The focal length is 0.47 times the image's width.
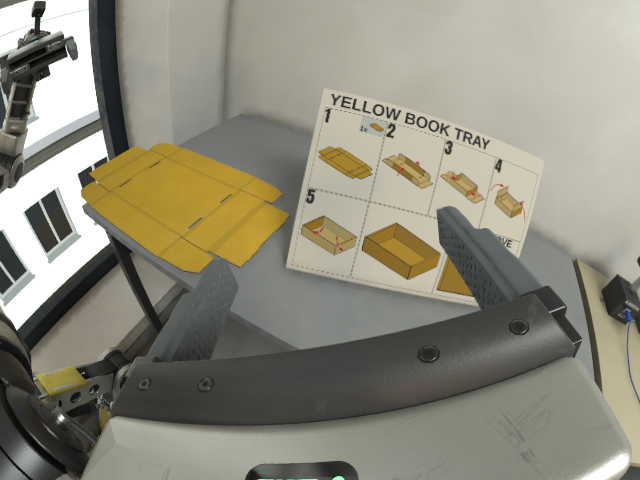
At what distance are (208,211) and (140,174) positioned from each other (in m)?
0.238

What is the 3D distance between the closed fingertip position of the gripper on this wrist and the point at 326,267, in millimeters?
351

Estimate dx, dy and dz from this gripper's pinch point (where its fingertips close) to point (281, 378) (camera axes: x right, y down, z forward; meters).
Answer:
(-0.014, 0.024, -0.093)

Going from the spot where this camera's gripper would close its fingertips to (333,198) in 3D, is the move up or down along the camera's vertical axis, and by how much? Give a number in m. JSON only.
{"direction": "up", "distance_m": 0.071}

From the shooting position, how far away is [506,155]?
1.450 feet

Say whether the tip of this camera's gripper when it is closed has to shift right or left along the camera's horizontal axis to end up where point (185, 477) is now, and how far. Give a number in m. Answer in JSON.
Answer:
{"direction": "left", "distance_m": 0.031}

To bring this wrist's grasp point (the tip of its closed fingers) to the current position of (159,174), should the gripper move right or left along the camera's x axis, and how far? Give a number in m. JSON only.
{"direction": "left", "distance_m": 0.387}

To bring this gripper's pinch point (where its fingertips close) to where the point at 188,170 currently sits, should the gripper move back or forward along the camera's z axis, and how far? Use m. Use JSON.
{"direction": "forward", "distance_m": 0.509}

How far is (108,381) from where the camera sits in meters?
0.567

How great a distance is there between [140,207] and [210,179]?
0.571ft

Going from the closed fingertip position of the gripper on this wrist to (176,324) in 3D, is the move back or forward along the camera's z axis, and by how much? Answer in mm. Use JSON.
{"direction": "back", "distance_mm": 44}

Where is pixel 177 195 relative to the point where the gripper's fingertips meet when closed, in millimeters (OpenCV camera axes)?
(-311, -101, 439)

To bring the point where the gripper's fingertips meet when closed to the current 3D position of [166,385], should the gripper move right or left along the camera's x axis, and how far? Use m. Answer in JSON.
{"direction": "left", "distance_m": 0.045}

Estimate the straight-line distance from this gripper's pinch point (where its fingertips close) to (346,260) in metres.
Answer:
0.348

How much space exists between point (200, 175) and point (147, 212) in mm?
164

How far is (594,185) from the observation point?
0.582 metres

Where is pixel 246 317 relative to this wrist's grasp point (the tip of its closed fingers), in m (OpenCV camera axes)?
(-0.115, 0.110, 0.276)

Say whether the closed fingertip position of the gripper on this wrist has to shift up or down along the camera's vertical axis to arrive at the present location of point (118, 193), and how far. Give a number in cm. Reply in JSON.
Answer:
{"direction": "up", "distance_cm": 11.0}

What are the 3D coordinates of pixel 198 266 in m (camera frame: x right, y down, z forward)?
(-0.203, 0.044, 0.474)

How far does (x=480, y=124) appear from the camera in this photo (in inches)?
26.31
